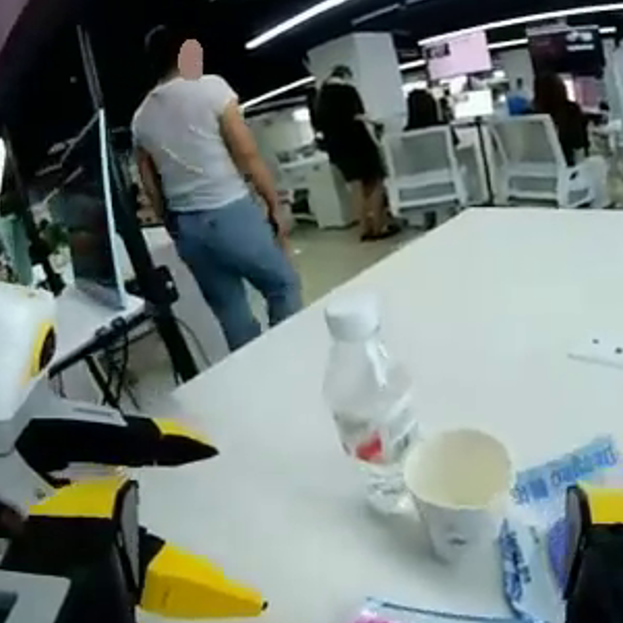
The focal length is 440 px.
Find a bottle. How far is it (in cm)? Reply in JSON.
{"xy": [365, 388], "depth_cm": 27.8}
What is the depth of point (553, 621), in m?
0.19
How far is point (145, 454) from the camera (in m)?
0.23
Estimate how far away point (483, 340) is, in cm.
52.7
